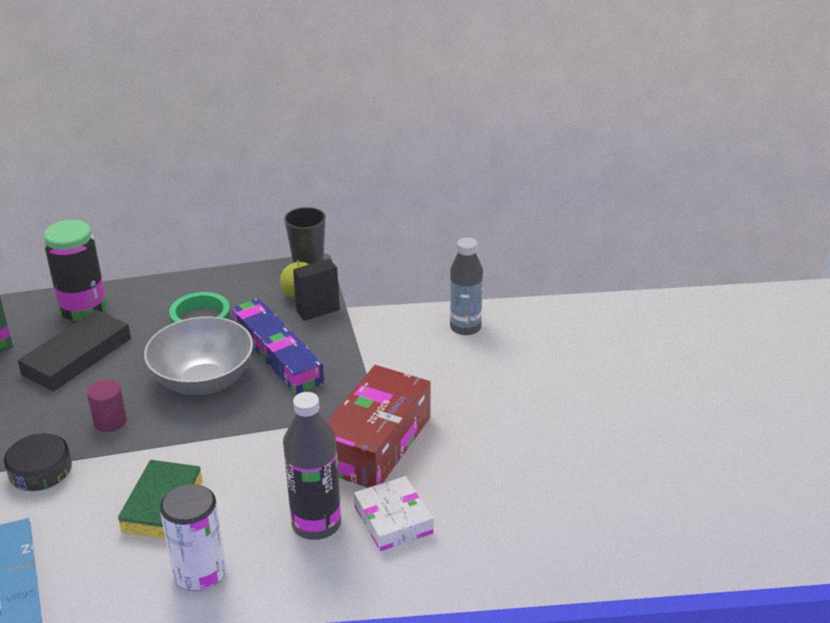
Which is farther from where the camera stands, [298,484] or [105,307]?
[105,307]

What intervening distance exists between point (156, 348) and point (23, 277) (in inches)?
24.09

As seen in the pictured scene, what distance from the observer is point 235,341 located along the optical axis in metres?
1.804

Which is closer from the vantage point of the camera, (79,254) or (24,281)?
(79,254)

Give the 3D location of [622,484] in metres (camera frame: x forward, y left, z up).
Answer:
(1.588, -0.277, -0.232)

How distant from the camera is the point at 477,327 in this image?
1.865 metres

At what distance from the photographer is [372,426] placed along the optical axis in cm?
158.7

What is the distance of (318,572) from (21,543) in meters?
0.382

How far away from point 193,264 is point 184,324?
1.591 feet

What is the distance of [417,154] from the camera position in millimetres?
2180

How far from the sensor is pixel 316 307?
189.5 cm

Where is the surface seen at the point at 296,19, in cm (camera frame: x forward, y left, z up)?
(201.1, 20.2, 49.5)

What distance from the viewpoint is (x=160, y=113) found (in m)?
2.088

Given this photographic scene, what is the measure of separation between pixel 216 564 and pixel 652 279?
49.36 inches

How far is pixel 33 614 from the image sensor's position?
1.408 m

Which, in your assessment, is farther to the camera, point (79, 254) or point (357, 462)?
point (79, 254)

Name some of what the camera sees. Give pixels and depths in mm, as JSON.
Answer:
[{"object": "cylinder", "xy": [106, 406], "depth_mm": 1657}, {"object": "box", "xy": [393, 513], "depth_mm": 1510}]

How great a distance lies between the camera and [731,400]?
1.728m
